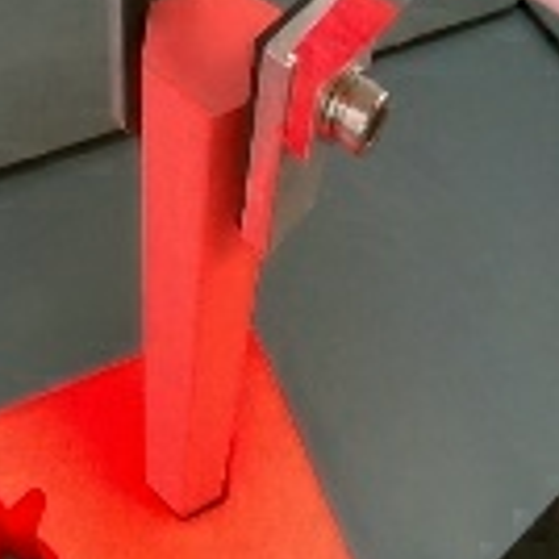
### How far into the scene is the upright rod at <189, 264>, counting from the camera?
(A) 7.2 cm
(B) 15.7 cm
(B)

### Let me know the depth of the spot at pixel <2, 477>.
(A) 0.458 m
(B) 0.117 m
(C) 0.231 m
(C)

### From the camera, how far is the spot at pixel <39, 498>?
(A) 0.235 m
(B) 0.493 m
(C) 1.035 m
(A)

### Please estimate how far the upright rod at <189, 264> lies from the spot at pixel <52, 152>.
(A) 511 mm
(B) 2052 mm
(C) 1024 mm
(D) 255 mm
(D)

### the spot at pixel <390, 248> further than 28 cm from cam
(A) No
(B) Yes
(B)

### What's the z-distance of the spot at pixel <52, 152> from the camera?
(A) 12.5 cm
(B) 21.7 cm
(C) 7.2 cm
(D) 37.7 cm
(D)

